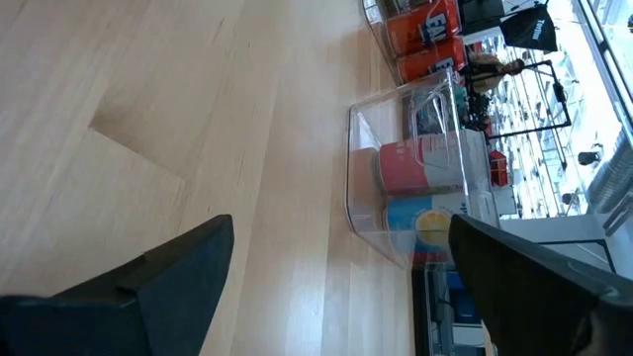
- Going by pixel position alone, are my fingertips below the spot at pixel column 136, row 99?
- Yes.
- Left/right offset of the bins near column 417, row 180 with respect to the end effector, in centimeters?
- Right by 11.0 cm.
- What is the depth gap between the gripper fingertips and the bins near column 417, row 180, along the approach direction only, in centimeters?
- 25.1 cm.
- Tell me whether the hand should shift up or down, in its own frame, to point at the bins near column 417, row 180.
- Down.
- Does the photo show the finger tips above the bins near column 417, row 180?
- No.
